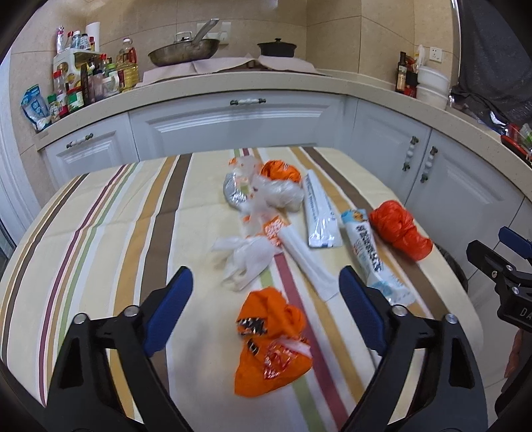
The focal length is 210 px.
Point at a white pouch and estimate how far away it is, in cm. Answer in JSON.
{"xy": [319, 213], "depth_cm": 23.9}
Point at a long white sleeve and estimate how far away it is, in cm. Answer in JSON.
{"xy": [308, 259], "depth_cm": 19.5}
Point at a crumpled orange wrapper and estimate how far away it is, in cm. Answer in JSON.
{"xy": [271, 346], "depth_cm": 11.3}
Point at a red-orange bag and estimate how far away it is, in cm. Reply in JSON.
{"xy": [399, 229], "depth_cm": 19.6}
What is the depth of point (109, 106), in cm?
41.4
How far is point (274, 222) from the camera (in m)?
0.240
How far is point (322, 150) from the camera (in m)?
0.461
